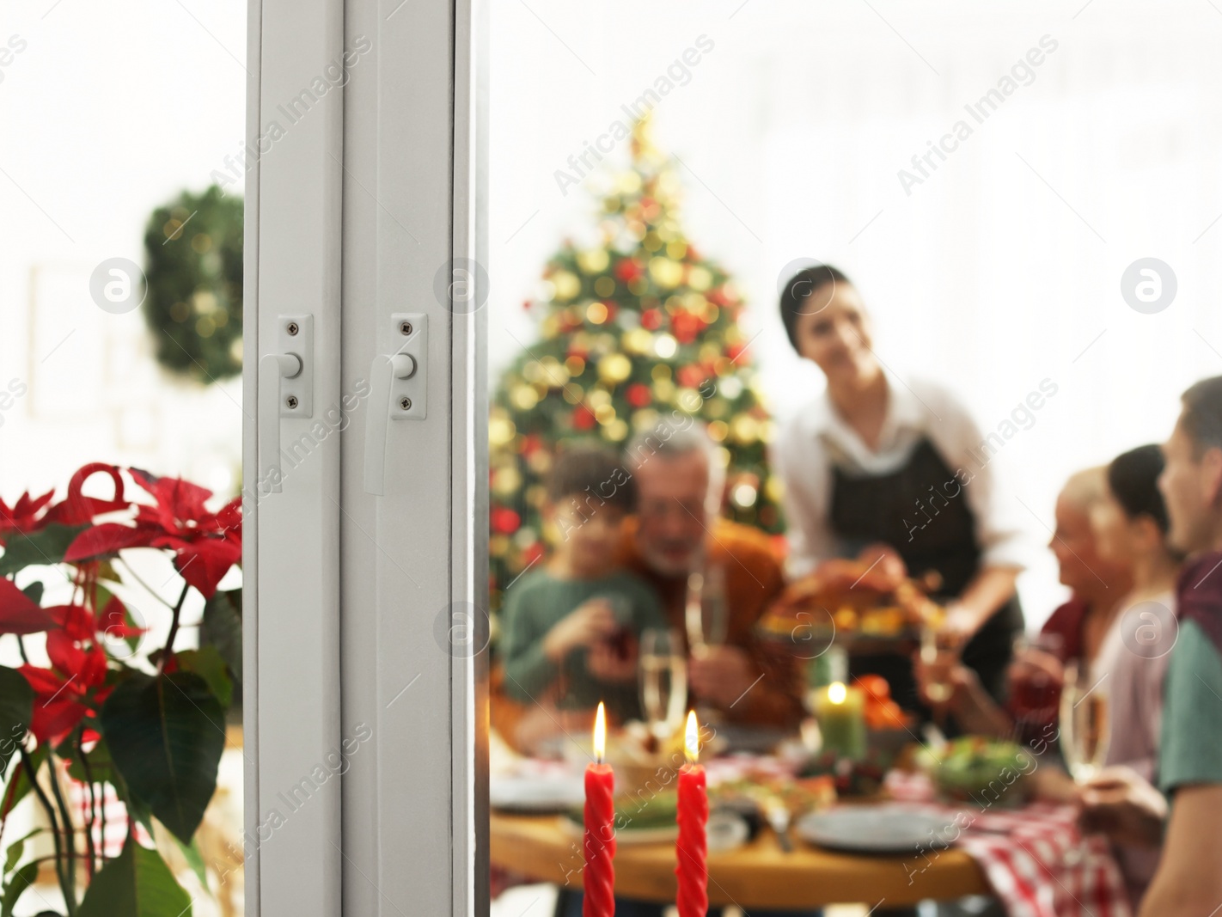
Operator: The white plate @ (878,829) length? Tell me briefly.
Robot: Estimated 0.23m.
